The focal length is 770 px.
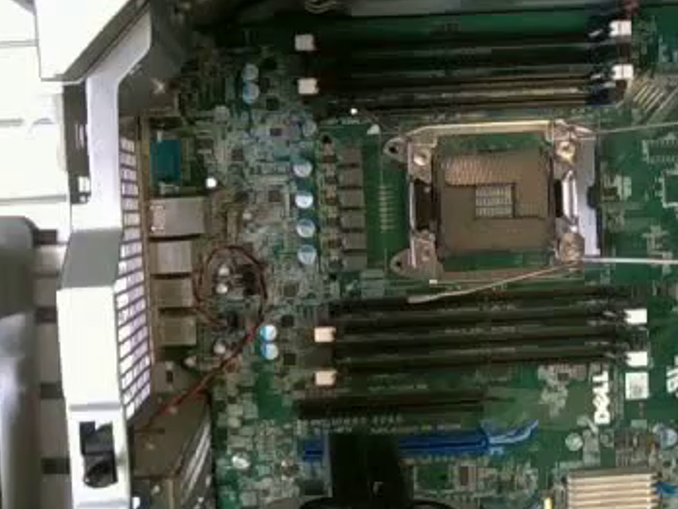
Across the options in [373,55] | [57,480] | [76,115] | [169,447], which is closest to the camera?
[76,115]

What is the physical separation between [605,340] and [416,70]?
6.29 inches

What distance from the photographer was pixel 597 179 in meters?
0.369

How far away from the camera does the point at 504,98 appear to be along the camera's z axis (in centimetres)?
37.2

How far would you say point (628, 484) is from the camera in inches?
15.02

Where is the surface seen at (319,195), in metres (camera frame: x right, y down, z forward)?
(-0.010, -0.029, 0.371)

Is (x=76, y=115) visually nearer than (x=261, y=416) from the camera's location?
Yes

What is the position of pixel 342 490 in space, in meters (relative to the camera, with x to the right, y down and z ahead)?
(0.001, 0.039, 0.126)

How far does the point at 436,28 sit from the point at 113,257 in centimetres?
21.3

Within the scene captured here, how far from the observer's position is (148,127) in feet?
1.150

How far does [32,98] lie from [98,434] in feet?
0.734

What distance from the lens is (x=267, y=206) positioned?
1.215 feet

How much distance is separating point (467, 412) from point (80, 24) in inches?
10.13

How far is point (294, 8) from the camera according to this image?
350 millimetres

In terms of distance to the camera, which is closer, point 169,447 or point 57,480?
point 169,447

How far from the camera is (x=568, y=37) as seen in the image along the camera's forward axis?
14.56 inches

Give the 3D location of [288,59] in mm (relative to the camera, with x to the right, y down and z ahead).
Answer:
(-25, -94, 367)

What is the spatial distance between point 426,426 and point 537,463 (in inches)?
2.29

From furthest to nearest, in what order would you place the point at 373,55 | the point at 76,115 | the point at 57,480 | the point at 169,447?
the point at 57,480 > the point at 373,55 > the point at 169,447 > the point at 76,115

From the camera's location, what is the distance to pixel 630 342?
37.6cm

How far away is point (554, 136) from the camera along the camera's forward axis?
37.4cm

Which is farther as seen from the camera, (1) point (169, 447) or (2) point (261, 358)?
(2) point (261, 358)

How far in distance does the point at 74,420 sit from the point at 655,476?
0.290 m
